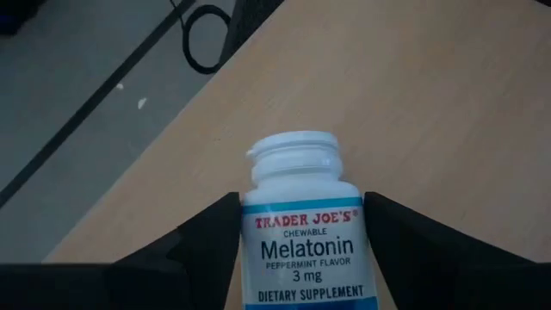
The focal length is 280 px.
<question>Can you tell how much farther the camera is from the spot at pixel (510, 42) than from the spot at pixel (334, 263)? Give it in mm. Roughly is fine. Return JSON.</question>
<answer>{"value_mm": 59}</answer>
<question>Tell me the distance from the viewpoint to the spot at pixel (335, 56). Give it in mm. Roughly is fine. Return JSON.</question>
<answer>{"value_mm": 158}</answer>
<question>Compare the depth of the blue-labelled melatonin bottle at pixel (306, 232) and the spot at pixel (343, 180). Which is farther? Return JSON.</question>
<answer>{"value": "spot at pixel (343, 180)"}</answer>
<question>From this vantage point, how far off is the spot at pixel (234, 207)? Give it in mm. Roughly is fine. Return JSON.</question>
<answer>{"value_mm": 94}</answer>
